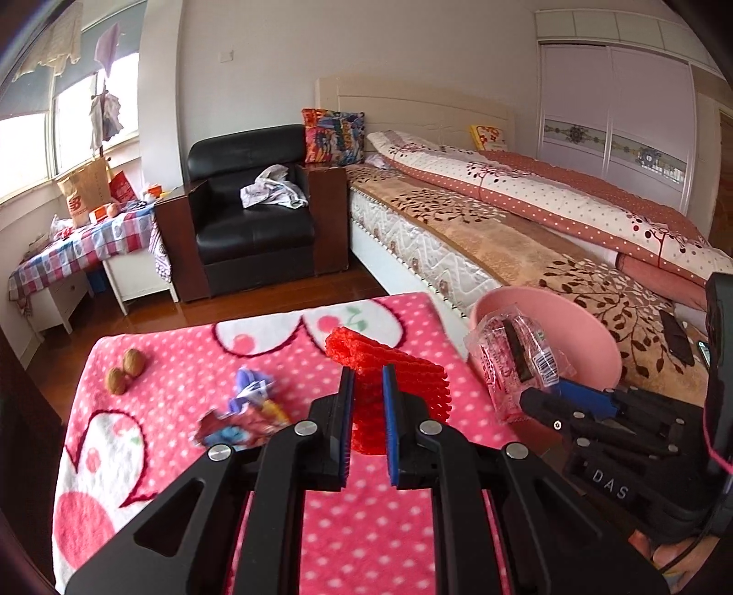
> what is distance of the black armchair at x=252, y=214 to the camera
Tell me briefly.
I'd say 120.3cm.
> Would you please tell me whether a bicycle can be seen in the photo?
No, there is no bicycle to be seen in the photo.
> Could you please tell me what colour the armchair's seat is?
The armchair's seat is black.
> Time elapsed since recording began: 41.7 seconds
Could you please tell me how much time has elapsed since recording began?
41.7 seconds
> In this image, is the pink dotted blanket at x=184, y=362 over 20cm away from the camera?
Yes
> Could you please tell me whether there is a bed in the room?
Yes, there is a bed in the room.
